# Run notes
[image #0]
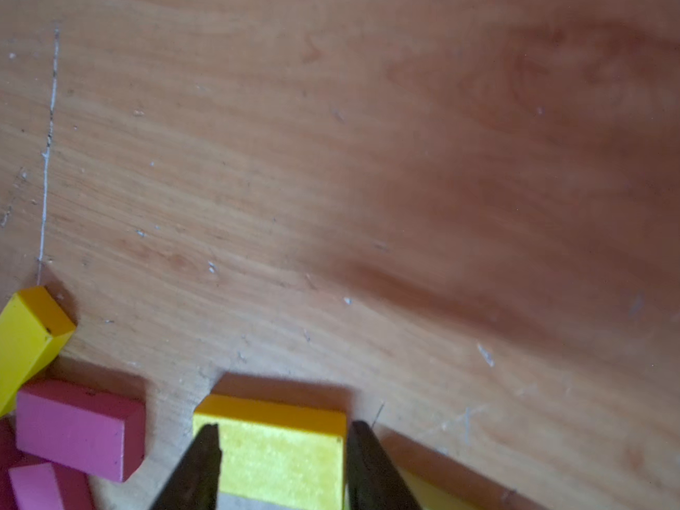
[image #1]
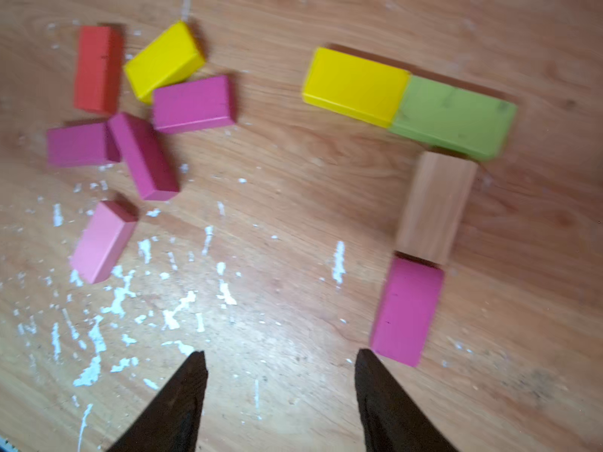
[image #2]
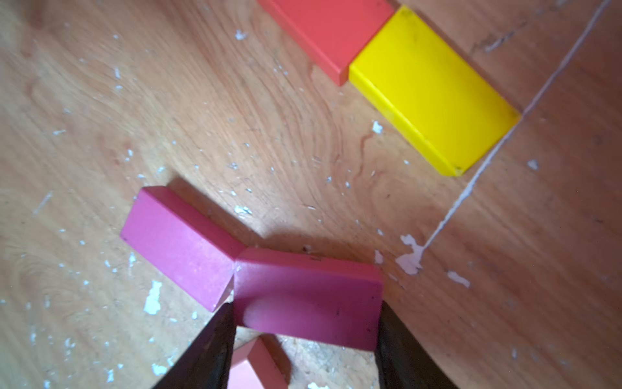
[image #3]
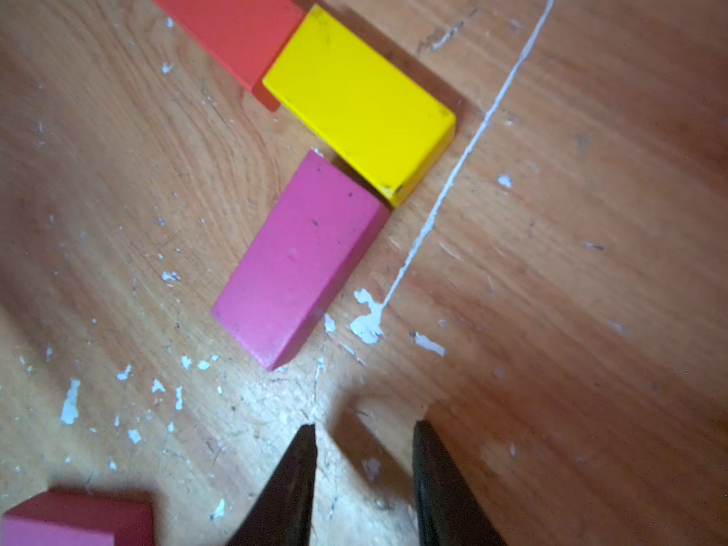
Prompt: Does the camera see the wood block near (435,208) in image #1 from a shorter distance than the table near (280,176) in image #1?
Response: yes

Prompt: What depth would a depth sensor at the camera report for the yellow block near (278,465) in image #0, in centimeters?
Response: approx. 13.2 cm

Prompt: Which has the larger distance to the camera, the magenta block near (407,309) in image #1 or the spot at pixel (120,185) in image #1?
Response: the spot at pixel (120,185) in image #1

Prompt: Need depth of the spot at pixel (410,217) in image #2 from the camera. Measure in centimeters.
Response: approx. 10.0 cm

